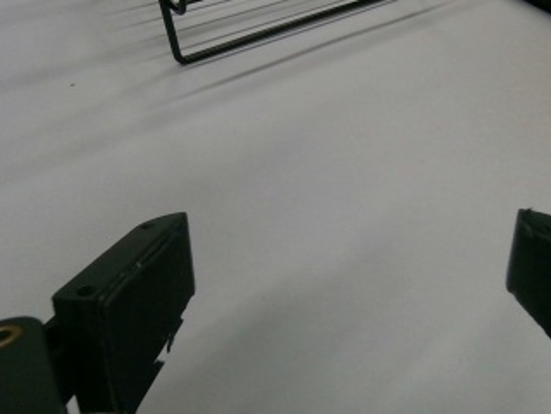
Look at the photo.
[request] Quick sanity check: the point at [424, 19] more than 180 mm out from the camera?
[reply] yes
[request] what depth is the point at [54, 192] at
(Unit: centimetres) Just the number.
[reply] 16.8
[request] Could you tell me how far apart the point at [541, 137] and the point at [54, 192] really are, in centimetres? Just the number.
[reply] 24.1
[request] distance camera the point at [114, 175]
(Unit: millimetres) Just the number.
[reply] 173
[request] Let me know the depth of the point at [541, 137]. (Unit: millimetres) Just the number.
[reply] 190
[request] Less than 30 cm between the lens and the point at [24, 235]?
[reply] yes
